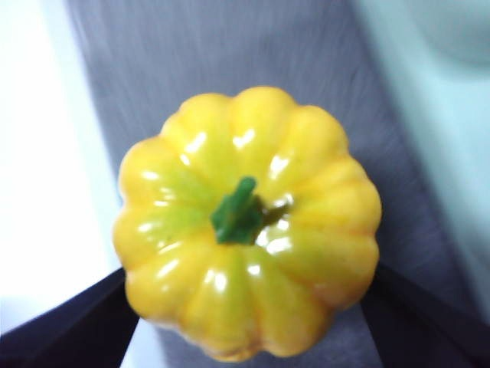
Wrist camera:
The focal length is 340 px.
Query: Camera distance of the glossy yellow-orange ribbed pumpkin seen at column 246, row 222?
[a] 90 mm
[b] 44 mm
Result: [a]
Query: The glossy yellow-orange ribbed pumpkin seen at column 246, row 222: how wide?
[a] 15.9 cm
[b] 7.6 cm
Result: [b]
